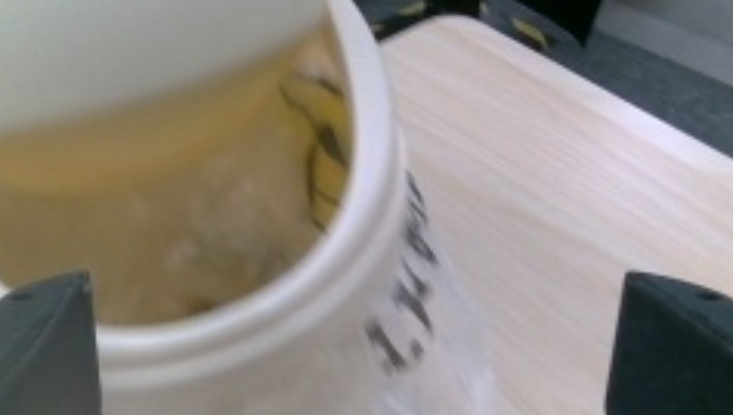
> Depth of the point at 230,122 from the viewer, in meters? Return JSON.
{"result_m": 0.179}
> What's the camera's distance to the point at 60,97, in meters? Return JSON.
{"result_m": 0.126}
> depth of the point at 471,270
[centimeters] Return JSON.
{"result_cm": 32.6}
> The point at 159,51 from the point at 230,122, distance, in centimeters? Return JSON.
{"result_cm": 5.0}
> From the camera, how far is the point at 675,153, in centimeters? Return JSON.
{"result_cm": 38.2}
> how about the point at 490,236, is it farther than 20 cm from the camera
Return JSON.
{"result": true}
